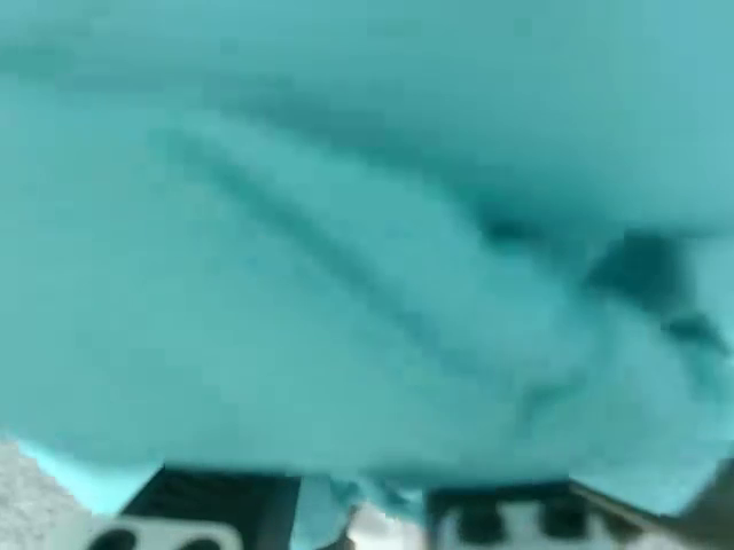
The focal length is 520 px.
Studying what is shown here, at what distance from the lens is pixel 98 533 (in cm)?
7.0

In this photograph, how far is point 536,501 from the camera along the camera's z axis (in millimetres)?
79

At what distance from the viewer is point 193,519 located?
7.8 cm

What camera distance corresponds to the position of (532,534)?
0.072 meters
